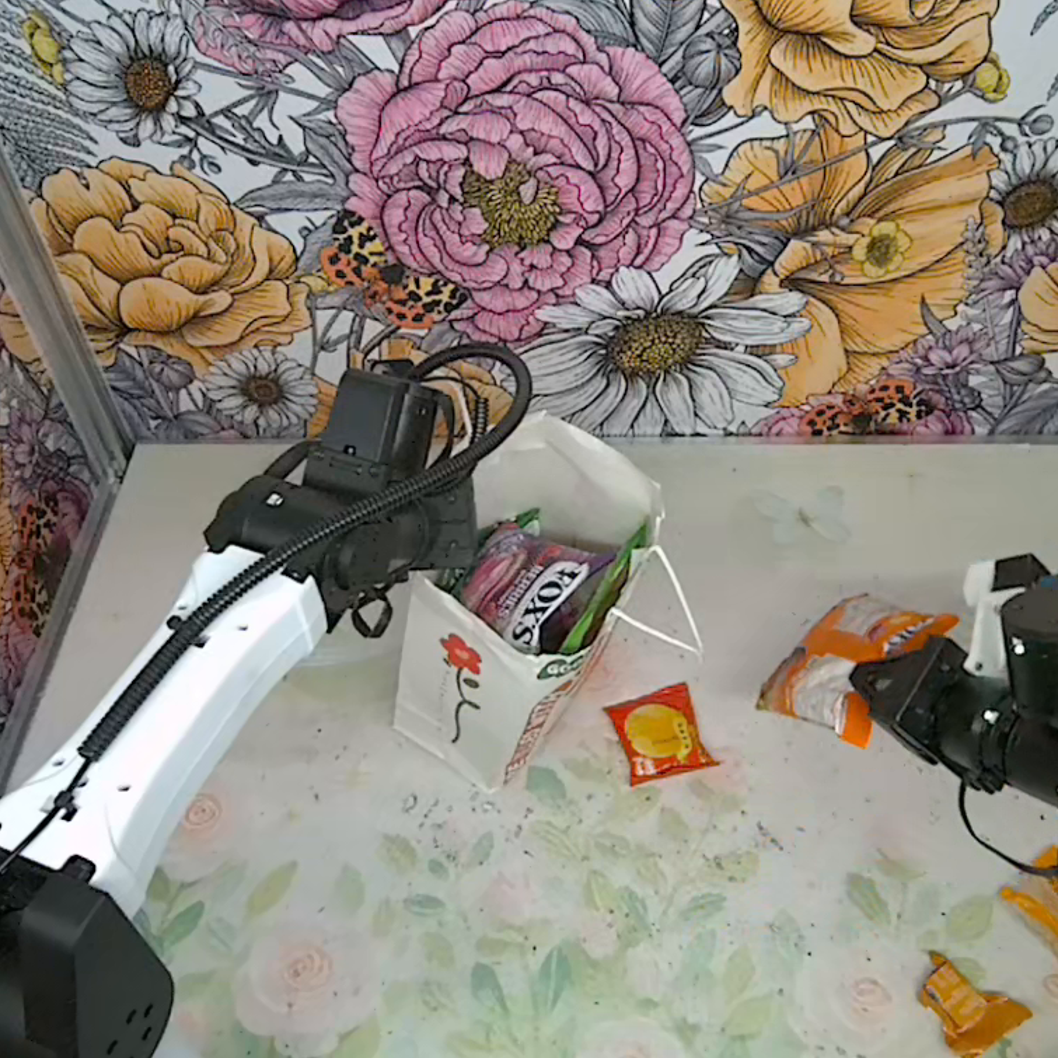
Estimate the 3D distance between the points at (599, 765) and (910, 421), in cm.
59.1
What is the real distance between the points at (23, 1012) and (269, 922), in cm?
44.6
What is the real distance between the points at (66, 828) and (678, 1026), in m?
0.550
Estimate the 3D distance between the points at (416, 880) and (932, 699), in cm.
47.2
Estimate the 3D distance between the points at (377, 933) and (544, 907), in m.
0.139
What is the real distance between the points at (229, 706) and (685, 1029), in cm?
50.5
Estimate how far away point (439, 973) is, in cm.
85.2
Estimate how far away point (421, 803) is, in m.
0.947
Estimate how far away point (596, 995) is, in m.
0.848
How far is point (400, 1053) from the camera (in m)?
0.814
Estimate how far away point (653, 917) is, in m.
0.886
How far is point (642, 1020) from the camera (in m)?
0.831
